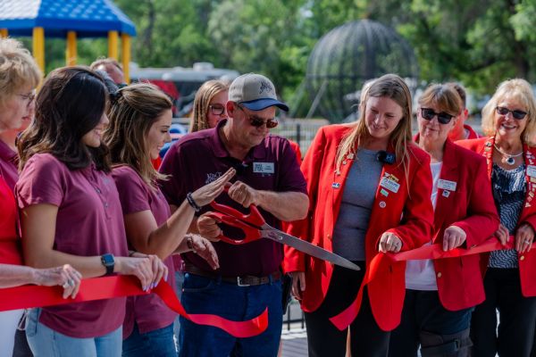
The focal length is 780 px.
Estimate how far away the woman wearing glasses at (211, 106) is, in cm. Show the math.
Edge pixels: (212, 80), (206, 129)
Actual span ≈ 32.6 cm
Span in pixels = sqrt((212 - 206)^2 + (129 - 80)^2) = 49 px
Distance from the camera = focal length * actual span / span in pixels = 780 * 32.6 / 49 = 518.9 cm
